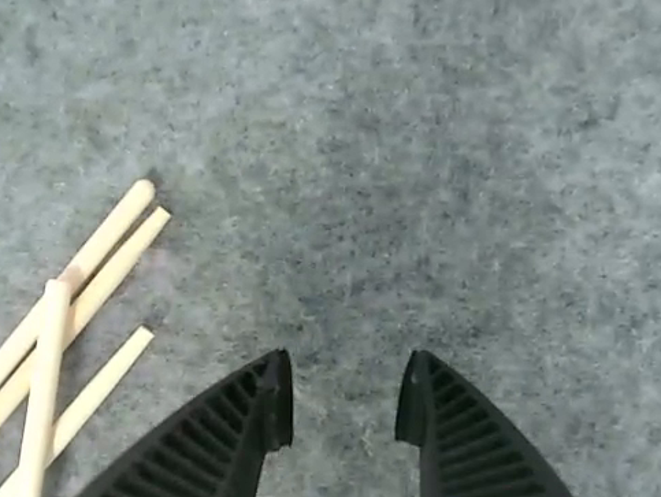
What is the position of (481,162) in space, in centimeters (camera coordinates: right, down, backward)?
(3.5, -2.0, -14.8)

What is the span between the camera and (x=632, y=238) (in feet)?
0.47

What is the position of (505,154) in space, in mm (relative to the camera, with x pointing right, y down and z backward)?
(41, -22, -148)

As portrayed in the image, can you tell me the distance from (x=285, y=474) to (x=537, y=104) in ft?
0.34

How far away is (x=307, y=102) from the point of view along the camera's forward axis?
154 millimetres

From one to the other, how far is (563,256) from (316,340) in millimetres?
60

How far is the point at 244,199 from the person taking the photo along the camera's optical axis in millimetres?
153

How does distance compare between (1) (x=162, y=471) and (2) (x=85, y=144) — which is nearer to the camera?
(1) (x=162, y=471)

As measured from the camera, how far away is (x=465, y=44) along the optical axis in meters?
0.15

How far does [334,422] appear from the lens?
5.69 inches

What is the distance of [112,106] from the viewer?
159mm

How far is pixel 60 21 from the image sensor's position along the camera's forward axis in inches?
6.43

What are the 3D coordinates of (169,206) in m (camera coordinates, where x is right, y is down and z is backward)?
(-0.040, -0.011, -0.155)

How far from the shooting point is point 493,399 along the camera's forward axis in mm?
142

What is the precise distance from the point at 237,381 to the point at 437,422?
0.04 metres

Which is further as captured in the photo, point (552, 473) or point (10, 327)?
point (10, 327)

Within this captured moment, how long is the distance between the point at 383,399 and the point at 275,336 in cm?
2.9

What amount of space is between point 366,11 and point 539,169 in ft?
0.19

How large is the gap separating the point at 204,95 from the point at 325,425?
0.09 meters

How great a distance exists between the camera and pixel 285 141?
15.3cm
